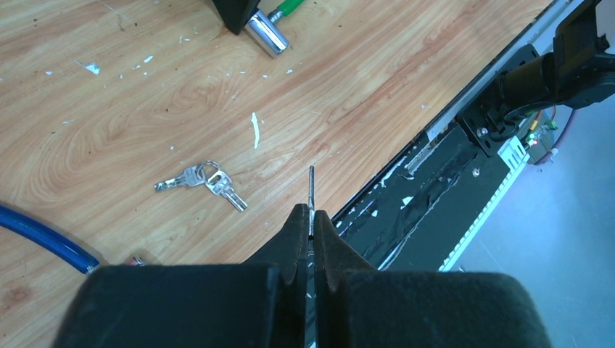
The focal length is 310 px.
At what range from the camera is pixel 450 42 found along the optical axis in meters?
0.402

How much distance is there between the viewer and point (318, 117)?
315 mm

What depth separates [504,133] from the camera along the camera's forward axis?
0.402 m

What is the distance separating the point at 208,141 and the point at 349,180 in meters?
0.141

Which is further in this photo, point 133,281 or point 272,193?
point 272,193

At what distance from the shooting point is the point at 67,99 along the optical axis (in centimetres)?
23.7

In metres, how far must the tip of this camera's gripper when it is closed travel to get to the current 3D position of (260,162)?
0.148

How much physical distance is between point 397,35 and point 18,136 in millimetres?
372

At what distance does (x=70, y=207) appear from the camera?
0.229 metres

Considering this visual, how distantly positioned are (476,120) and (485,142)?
0.030 metres

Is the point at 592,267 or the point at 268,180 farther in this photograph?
the point at 592,267

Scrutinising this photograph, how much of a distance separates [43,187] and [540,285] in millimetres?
531

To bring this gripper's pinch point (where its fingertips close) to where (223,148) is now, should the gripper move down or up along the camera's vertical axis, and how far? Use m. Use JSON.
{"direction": "up", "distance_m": 0.044}

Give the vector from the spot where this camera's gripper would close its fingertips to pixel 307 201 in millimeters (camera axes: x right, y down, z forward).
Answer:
(-4, 5, 147)

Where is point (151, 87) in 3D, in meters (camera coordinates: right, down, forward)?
(-0.136, -0.075, 0.261)

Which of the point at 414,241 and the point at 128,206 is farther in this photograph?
the point at 414,241

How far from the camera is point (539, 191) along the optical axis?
1.381 ft

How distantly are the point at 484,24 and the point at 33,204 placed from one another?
54.0 cm

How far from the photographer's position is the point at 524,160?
0.421 metres

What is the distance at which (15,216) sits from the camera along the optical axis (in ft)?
0.686

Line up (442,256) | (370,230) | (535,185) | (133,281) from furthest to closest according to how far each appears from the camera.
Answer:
(535,185) → (442,256) → (370,230) → (133,281)

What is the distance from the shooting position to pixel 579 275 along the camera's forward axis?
0.426 metres

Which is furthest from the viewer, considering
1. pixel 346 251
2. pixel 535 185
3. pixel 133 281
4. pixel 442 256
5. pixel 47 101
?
pixel 535 185

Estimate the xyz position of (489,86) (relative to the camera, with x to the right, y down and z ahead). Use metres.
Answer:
(0.231, -0.118, 0.405)

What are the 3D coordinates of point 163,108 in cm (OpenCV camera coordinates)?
(-12.6, -5.8, 26.2)

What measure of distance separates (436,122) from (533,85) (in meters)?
0.119

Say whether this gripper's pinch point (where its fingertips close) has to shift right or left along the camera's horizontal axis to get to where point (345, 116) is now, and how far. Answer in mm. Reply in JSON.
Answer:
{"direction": "right", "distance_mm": 35}
